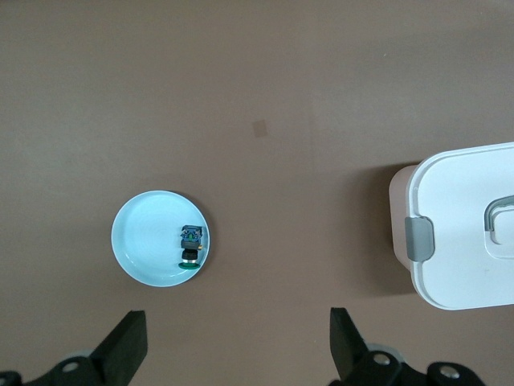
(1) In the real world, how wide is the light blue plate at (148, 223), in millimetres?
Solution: 182 mm
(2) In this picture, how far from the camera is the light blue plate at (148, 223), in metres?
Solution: 0.595 m
